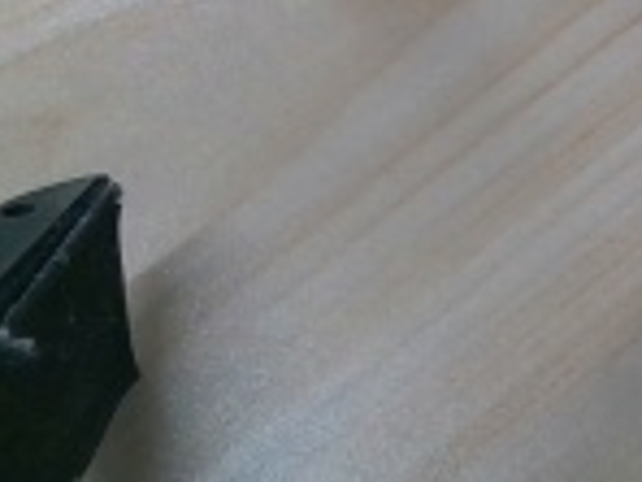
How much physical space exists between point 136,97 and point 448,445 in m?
0.057

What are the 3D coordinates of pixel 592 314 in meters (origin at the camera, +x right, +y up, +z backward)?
(0.031, -0.008, -0.105)

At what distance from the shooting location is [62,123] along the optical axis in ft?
0.391

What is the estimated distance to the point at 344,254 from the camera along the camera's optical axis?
4.31 inches

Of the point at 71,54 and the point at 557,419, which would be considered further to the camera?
the point at 71,54

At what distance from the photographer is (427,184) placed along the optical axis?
0.369ft

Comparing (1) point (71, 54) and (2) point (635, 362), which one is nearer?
(2) point (635, 362)

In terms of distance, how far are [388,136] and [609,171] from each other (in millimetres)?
27

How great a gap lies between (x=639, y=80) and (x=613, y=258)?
1.00 inches

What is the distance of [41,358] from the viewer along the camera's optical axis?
76 mm

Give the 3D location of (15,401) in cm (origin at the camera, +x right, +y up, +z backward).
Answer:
(-2.2, -1.2, -7.2)

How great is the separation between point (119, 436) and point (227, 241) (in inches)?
0.96

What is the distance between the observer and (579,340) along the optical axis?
104 mm

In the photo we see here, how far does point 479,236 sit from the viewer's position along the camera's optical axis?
109mm

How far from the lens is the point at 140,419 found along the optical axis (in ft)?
0.340

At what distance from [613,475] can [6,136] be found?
81mm

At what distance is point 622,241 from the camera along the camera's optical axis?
0.354ft

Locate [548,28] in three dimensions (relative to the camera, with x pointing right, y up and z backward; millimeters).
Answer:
(30, 28, -120)

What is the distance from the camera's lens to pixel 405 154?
0.114 m
